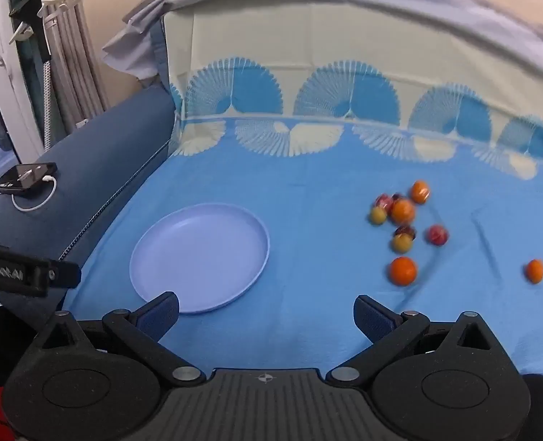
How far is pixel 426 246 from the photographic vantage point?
36.5cm

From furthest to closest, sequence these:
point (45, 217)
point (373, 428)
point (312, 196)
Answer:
point (312, 196)
point (45, 217)
point (373, 428)

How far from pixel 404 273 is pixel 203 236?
28.8 cm

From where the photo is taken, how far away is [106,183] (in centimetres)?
45.5

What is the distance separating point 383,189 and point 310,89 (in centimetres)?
32.3

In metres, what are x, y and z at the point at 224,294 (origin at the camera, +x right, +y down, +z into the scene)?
(-0.056, 0.088, 0.311)

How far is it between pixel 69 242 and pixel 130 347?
16.44 inches

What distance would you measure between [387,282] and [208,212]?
28.7 centimetres

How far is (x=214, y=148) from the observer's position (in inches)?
25.78

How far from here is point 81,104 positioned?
2.570 feet

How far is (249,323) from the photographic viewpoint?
0.953 feet

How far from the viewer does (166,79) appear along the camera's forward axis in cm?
65.7

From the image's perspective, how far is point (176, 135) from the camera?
2.229 ft

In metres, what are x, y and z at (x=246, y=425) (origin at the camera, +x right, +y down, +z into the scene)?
(-0.005, 0.038, 0.040)

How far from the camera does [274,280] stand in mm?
339

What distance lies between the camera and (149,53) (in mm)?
634

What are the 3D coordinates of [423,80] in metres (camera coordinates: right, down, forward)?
(0.387, -0.362, 0.539)

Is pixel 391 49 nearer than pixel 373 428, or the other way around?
pixel 373 428

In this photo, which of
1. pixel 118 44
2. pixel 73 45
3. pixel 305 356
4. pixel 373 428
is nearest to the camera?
pixel 373 428

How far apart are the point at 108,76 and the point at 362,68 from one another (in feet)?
3.216

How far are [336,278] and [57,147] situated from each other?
541 mm

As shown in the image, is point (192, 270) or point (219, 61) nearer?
point (192, 270)

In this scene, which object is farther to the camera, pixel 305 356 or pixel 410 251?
pixel 410 251
